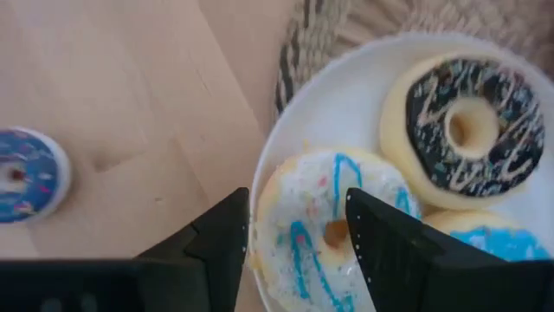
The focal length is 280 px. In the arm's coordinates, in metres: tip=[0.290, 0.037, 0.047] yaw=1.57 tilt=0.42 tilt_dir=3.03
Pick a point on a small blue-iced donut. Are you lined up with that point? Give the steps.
Small blue-iced donut: at (35, 168)
Spot straight below the gripper: (301, 200)
Gap right in the image: about -0.131 m
Gap up in the image: about 0.014 m
Image right, in the arm's axes = (cos(yaw), sin(yaw)) = (cos(1.57), sin(1.57)) = (0.001, 1.000)
Image up, in the arm's axes = (-sin(yaw), cos(yaw)) = (-1.000, 0.001)
Move = gap right * image right + gap up * image up = -0.131 * (0.001, 1.000) + 0.014 * (-1.000, 0.001) = (-0.014, -0.131) m
New position = tip + move = (0.290, 0.037) + (-0.014, -0.131) = (0.276, -0.094) m
Distance to move = sqrt((-0.014)^2 + (-0.131)^2) = 0.132 m
Lined up (within 0.02 m)? 0.132 >= 0.02, so no
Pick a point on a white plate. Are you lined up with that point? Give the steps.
White plate: at (330, 118)
Spot straight below the gripper: (301, 200)
Gap right in the image: about 0.019 m
Gap up in the image: about 0.041 m
Image right, in the arm's axes = (cos(yaw), sin(yaw)) = (cos(1.57), sin(1.57)) = (0.001, 1.000)
Image up, in the arm's axes = (-sin(yaw), cos(yaw)) = (-1.000, 0.001)
Move = gap right * image right + gap up * image up = 0.019 * (0.001, 1.000) + 0.041 * (-1.000, 0.001) = (-0.041, 0.019) m
New position = tip + move = (0.290, 0.037) + (-0.041, 0.019) = (0.249, 0.056) m
Distance to move = sqrt((-0.041)^2 + 0.019^2) = 0.045 m
Lined up (within 0.02 m)? 0.045 >= 0.02, so no
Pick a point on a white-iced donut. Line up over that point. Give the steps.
White-iced donut: at (306, 259)
Spot straight below the gripper: (301, 200)
Gap right in the image: about 0.002 m
Gap up in the image: about -0.024 m
Image right, in the arm's axes = (cos(yaw), sin(yaw)) = (cos(1.57), sin(1.57)) = (0.001, 1.000)
Image up, in the arm's axes = (-sin(yaw), cos(yaw)) = (-1.000, 0.001)
Move = gap right * image right + gap up * image up = 0.002 * (0.001, 1.000) + (-0.024) * (-1.000, 0.001) = (0.024, 0.002) m
New position = tip + move = (0.290, 0.037) + (0.024, 0.002) = (0.314, 0.039) m
Distance to move = sqrt(0.024^2 + 0.002^2) = 0.024 m
Lined up to begin with (within 0.02 m)? 0.024 >= 0.02, so no
